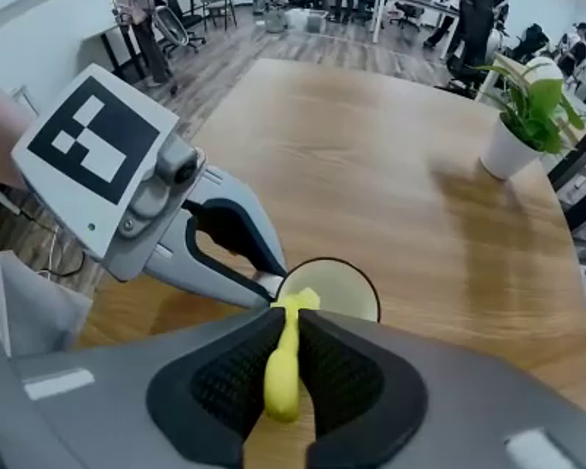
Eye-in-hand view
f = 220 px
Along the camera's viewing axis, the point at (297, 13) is 2481 millimetres out.
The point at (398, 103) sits 443 millimetres from the camera.
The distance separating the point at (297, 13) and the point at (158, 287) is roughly 4204 millimetres.
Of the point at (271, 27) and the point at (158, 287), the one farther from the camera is the point at (271, 27).
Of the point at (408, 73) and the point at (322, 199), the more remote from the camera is the point at (408, 73).
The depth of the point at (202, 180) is 164 millimetres.
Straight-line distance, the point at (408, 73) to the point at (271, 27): 2356 millimetres.
